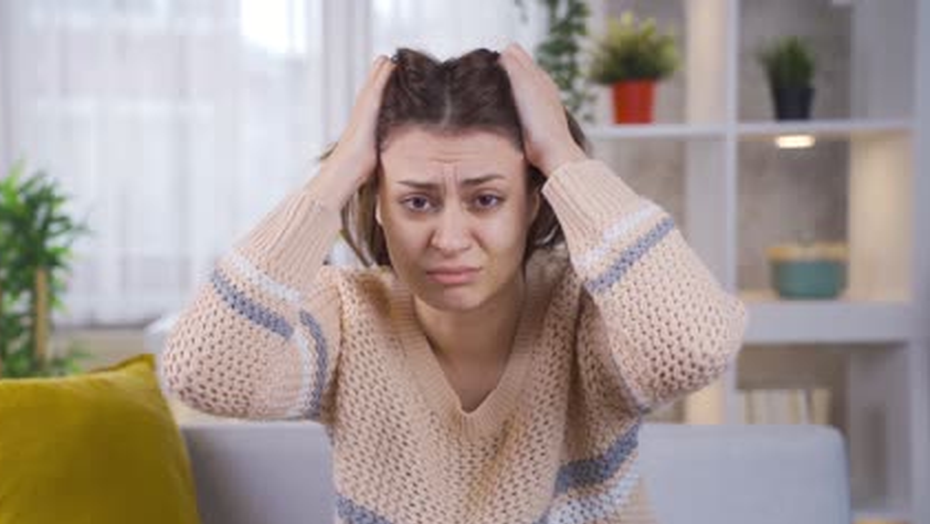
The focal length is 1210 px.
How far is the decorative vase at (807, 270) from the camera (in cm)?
278.3
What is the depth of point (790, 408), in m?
2.900
